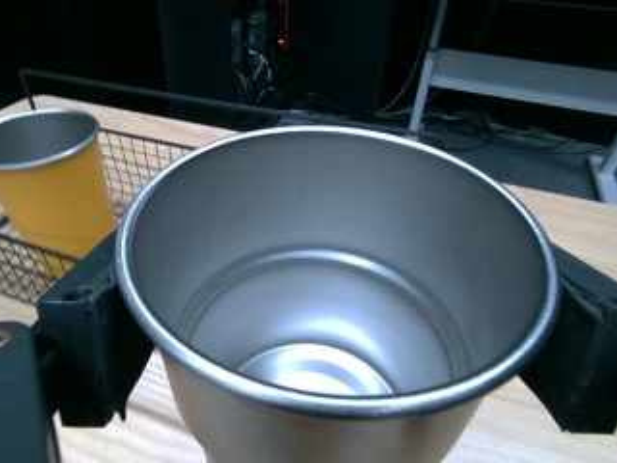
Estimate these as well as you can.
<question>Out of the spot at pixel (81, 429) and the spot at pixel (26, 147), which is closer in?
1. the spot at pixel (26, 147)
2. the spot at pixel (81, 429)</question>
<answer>2.</answer>
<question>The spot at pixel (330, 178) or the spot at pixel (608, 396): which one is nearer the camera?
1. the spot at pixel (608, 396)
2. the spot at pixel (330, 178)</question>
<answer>1.</answer>
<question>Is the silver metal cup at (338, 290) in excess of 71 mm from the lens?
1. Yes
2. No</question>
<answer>1.</answer>
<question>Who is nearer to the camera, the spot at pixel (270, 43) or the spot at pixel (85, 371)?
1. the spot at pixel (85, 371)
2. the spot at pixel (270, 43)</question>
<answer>1.</answer>
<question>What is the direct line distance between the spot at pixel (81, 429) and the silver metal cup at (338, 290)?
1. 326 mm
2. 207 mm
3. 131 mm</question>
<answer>2.</answer>
